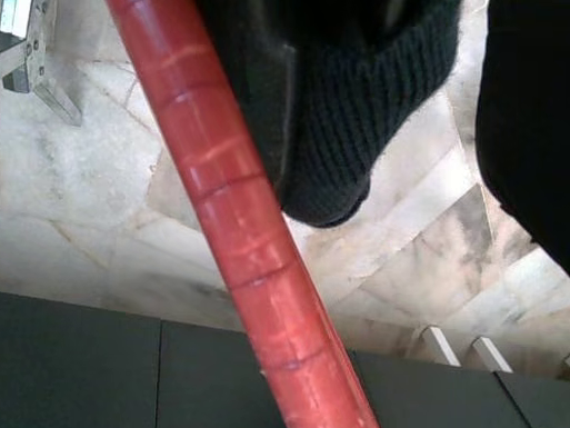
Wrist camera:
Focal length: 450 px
[request] Report the depth value at the surface at (289, 346). Use millimeters.
[reply] 64
[request] Which is nearer to us in this shot, the surface at (268, 226) or the surface at (72, 245)?
[reply] surface at (268, 226)
[request] What's the camera depth reading for the surface at (306, 339)? Use millimeters.
[reply] 65
[request] How far is the surface at (289, 346) away from the red bar seen at (235, 244)? Use millimeters.
[reply] 17
[request] Which of these two is further from the camera: the red bar seen at (235, 244), the surface at (128, 259)?
[reply] surface at (128, 259)
